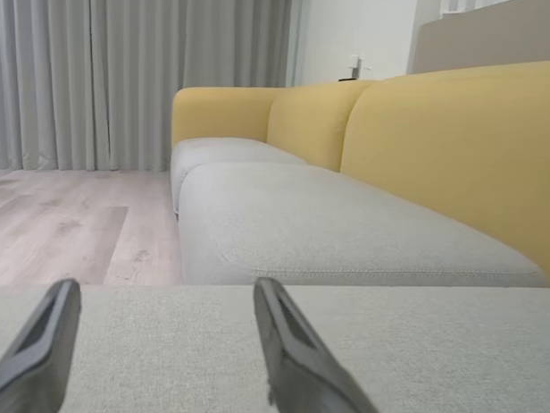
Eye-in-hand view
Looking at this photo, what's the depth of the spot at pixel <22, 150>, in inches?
137.6 in
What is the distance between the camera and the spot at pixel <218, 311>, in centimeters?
41.8 cm
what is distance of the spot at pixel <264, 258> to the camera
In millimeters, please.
699 mm
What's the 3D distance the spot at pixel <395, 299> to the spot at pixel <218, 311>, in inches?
7.7 in
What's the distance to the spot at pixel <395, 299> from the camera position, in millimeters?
496 mm
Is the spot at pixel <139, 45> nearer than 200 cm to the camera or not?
no
